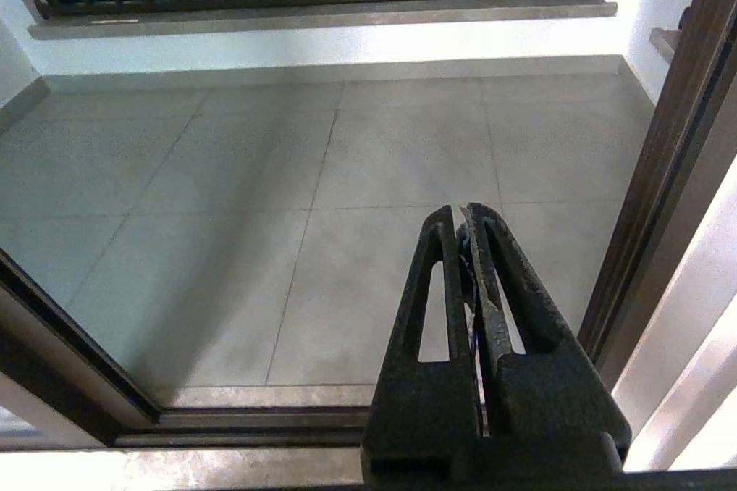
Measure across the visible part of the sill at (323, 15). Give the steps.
Actual size ≈ 241.7 cm
Opposite edges: (28, 28), (616, 4)
Size in pixels = √((616 - 28)² + (28 - 4)²) = 588 px
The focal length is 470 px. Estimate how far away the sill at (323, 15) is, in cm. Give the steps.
Depth = focal length · actual size / size in pixels = 470 · 241.7 / 588 = 193.2 cm
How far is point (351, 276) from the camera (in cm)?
129.9
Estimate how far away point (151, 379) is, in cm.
110.7
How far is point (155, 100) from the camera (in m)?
1.974
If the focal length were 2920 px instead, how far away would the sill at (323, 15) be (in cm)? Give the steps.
Depth = focal length · actual size / size in pixels = 2920 · 241.7 / 588 = 1200.3 cm
